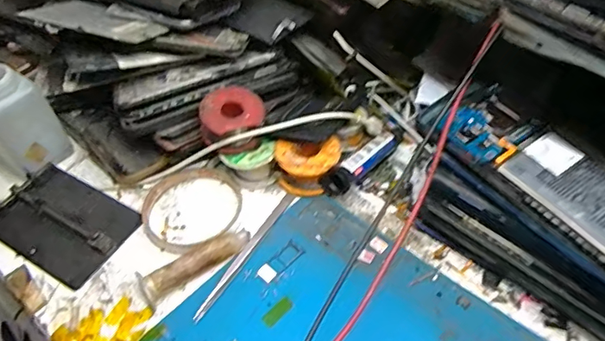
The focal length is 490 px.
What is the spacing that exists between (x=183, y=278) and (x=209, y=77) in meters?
0.176

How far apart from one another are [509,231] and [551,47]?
112 millimetres

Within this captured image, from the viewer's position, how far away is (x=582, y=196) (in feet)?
0.931

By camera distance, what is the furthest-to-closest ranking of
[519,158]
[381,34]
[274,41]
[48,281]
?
[381,34], [274,41], [48,281], [519,158]

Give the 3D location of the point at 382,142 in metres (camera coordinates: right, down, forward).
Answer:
(0.068, -0.024, 0.422)

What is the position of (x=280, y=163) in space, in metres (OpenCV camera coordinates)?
(-0.019, -0.006, 0.401)

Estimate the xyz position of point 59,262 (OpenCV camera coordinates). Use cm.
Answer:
(-19.4, 7.3, 38.1)

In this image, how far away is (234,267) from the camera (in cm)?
36.5

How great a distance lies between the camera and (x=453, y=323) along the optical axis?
33.1 centimetres

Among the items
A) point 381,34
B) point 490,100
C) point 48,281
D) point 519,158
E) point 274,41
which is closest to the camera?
point 519,158

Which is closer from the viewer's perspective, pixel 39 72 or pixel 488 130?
pixel 488 130

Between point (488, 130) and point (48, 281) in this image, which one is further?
point (48, 281)

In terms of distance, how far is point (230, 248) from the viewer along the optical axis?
370mm

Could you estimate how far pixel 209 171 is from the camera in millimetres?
439

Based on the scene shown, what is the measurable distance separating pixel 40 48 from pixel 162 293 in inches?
13.25

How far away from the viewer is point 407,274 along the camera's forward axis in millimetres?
356

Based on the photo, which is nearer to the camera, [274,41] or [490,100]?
[490,100]

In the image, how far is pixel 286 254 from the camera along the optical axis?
37.5cm

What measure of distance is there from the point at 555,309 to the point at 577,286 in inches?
1.56

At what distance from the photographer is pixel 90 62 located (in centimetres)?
40.6

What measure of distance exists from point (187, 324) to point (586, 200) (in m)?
0.263

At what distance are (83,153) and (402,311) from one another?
335 millimetres

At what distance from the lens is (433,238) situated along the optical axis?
380mm
